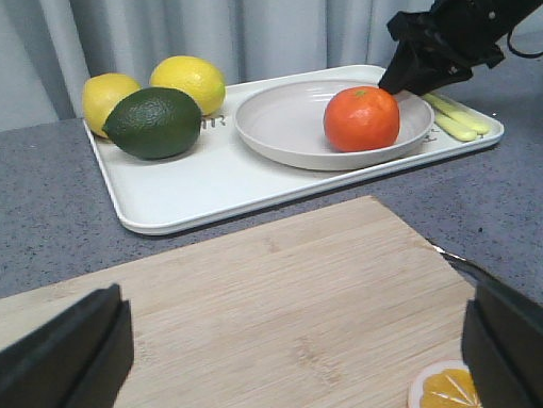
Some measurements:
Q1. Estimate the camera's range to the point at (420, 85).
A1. 54.6 centimetres.

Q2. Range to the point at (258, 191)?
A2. 44.5 centimetres.

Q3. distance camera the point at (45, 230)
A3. 41.3 centimetres.

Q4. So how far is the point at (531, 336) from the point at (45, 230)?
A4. 39.6 centimetres.

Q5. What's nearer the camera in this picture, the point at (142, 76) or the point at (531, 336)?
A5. The point at (531, 336).

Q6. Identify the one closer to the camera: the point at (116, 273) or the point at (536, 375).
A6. The point at (536, 375).

